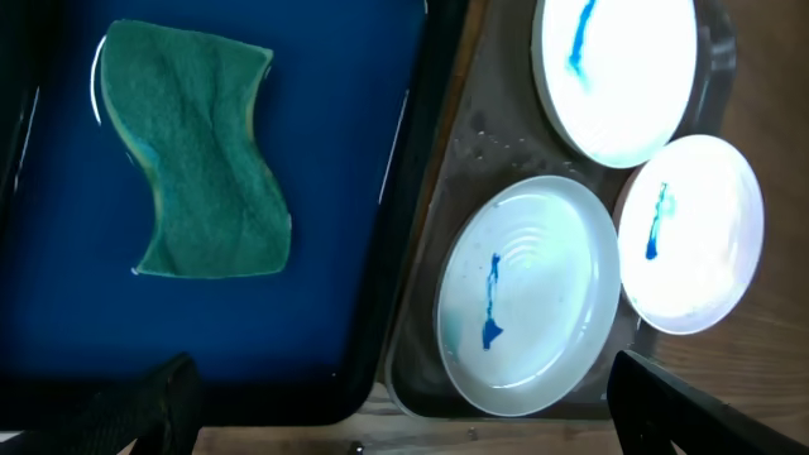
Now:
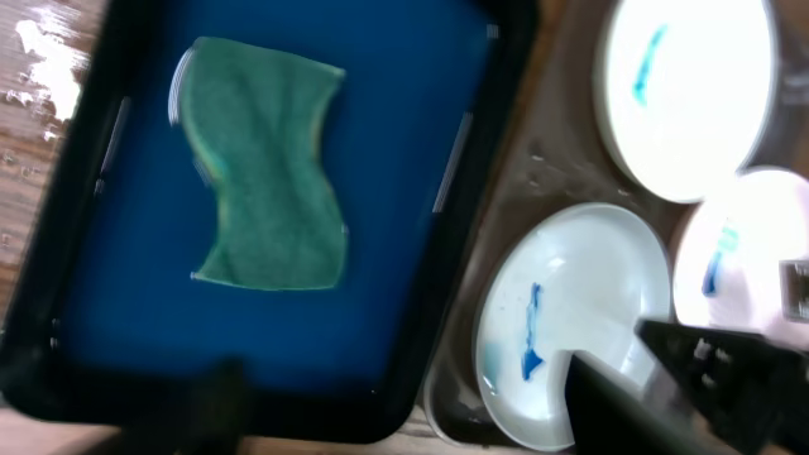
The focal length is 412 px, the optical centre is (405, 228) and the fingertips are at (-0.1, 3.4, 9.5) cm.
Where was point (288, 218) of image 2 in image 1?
[227, 203]
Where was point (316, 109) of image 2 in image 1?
[247, 91]
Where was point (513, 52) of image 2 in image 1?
[446, 26]
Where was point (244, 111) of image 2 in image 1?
[169, 95]
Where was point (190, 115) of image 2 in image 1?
[110, 103]
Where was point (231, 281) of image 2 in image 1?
[173, 272]
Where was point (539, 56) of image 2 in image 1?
[473, 28]
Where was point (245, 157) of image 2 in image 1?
[176, 143]
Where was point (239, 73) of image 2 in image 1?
[159, 56]
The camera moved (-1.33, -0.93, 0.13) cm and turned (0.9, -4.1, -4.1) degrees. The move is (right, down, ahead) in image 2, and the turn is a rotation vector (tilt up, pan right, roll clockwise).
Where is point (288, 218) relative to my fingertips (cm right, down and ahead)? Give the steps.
Match in image 1: (227, 203)
Lens distortion: small
With the camera's turn undone = (227, 203) rotated by (-0.9, 4.1, 4.1) degrees = (263, 199)
Disparity in x = 263 - 288 = -25 px
Pixels from centre = 263 - 405 = -142 px
Depth = (focal length * move right - pixels from centre * move ahead) / disparity = (412 * (-1.33) - (-142) * 0.13) / (-25) = (-547.96 - (-18.46)) / (-25) = -529.5 / (-25) = 21.2 cm
Right of the camera = (x - centre x) * depth / focal length = (288 - 405) * 21.2 / 412 = -6.0 cm
Down from the camera = (y - centre y) * depth / focal length = (218 - 228) * 21.2 / 412 = -0.5 cm
From the fingertips = (right, down, depth) - fingertips = (-6.0, -0.5, 21.2) - (-0.1, 3.4, 9.5) = (-5.9, -3.9, 11.7) cm
Between the fingers? no
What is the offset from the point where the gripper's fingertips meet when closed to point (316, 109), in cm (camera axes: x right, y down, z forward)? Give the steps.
Match in image 1: (247, 91)
Lens distortion: small
With the camera's turn undone = (247, 91) rotated by (-0.9, 4.1, 4.1) degrees = (290, 92)
Disparity in x = 290 - 316 = -26 px
Pixels from centre = 290 - 405 = -115 px
Depth = (focal length * move right - pixels from centre * move ahead) / disparity = (412 * (-1.33) - (-115) * 0.13) / (-26) = (-547.96 - (-14.95)) / (-26) = -533.01 / (-26) = 20.5 cm
Right of the camera = (x - centre x) * depth / focal length = (316 - 405) * 20.5 / 412 = -4.4 cm
Down from the camera = (y - centre y) * depth / focal length = (109 - 228) * 20.5 / 412 = -5.9 cm
From the fingertips = (right, down, depth) - fingertips = (-4.4, -5.9, 20.5) - (-0.1, 3.4, 9.5) = (-4.3, -9.3, 11.0) cm
Between the fingers? no
